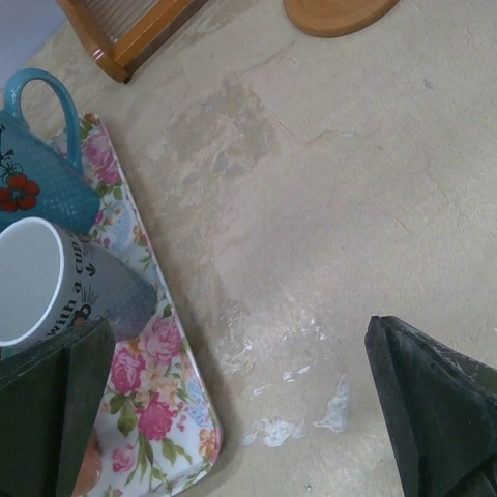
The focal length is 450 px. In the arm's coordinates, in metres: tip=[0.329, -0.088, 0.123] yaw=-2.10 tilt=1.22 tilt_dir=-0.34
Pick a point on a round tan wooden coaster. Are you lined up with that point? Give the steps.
Round tan wooden coaster: pixel (332, 25)
Spot straight below the gripper: (339, 360)
Offset right in the image: about 0.013 m
Offset up in the image: about 0.212 m
Image right, in the arm's axes = (cos(yaw), sin(yaw)) = (cos(-2.10), sin(-2.10)) = (-0.505, -0.863)
Image up, in the arm's axes = (-sin(yaw), cos(yaw)) = (0.863, -0.505)
Move = offset right * image right + offset up * image up = 0.013 * (-0.505, -0.863) + 0.212 * (0.863, -0.505) = (0.176, -0.118) m
Target = tip + move = (0.329, -0.088) + (0.176, -0.118) = (0.505, -0.206) m
Length of the move = sqrt(0.176^2 + (-0.118)^2) = 0.212 m
Lined up (within 0.02 m)? 0.212 >= 0.02, so no
